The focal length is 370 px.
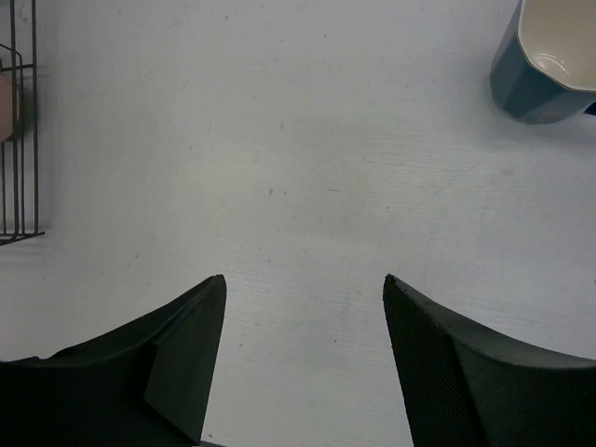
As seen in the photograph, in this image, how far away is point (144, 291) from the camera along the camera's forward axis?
0.398m

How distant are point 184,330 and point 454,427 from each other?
7.1 centimetres

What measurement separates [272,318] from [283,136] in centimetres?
17.9

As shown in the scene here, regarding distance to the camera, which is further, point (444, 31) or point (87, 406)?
point (444, 31)

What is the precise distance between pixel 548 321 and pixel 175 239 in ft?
1.169

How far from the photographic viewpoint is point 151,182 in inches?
15.49

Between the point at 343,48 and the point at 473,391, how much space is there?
0.336m

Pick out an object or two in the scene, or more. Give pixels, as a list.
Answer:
- dark blue cup (545, 65)

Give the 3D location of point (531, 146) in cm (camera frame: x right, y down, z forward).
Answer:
(18.8, -6.9, 30.2)

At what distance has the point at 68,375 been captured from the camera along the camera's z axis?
0.053 m

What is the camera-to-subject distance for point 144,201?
1.299 feet

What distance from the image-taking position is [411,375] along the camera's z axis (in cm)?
11.2

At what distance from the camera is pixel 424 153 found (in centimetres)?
32.4

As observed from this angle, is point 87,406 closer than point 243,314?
Yes

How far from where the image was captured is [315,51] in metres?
0.347

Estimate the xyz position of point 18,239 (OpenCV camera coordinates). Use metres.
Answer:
(-0.321, 0.012, 0.404)

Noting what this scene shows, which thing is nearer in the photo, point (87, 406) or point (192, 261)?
point (87, 406)

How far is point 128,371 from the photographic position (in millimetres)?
70
